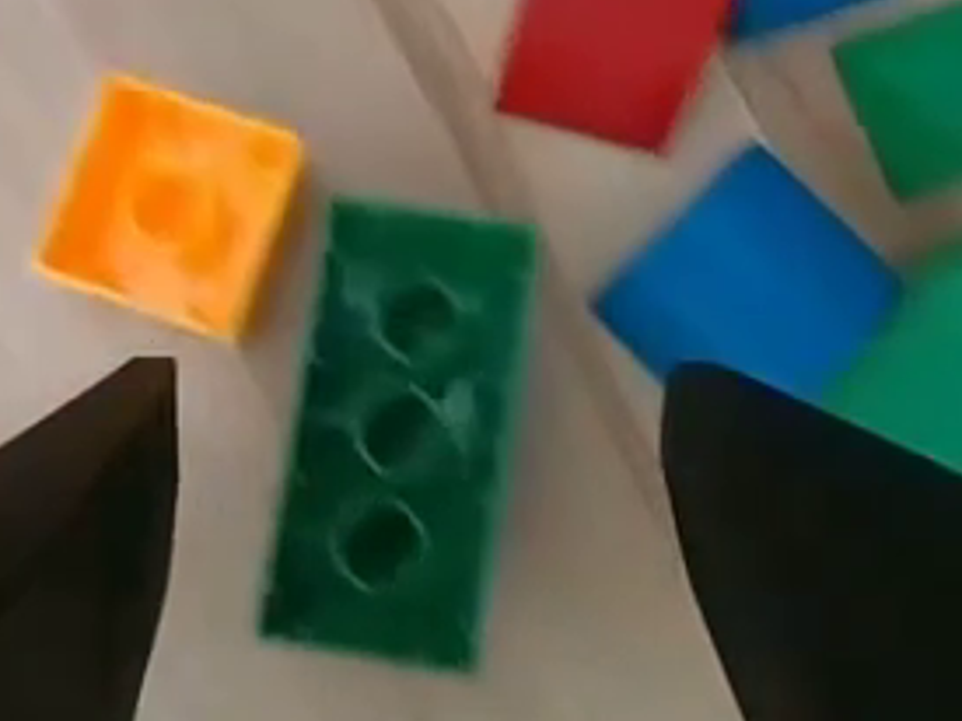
Along the camera's left-right direction, which way would the green studded bar have to move to get farther from the small orange block at (173, 208): left or right? Return JSON.
Answer:
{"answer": "right"}
When the small orange block at (173, 208) is dragged toward the photo's centre, which side of it trails, right or left? Return JSON.
Answer:
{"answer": "left"}
